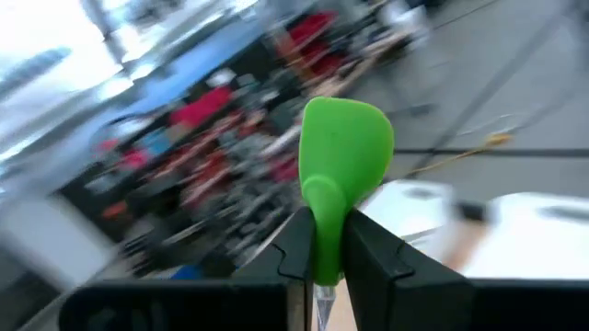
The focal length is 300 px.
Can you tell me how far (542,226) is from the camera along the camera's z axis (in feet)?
1.155

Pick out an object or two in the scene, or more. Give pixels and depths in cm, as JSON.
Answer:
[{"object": "green mini spatula", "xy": [345, 152], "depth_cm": 9.4}]

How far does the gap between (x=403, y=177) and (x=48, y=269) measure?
426.7 cm

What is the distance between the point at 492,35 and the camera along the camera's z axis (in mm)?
3136

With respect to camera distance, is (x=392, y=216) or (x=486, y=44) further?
(x=486, y=44)

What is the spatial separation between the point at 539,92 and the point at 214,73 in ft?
10.210

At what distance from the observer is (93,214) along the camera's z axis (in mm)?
3541

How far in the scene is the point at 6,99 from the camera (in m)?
3.098

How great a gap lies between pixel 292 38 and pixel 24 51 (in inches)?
108.37

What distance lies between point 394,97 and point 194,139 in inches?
79.10

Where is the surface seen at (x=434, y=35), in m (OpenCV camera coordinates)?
(2.027, -1.919, 4.292)

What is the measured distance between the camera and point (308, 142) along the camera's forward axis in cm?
9.8

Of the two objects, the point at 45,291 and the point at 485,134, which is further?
the point at 45,291

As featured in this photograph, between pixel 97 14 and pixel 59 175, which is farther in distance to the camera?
pixel 59 175

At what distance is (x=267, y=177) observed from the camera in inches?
88.57

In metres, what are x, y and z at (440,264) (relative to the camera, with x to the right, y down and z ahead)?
(0.031, 0.021, 0.064)

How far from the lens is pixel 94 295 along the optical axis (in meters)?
0.035

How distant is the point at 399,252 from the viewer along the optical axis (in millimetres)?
69
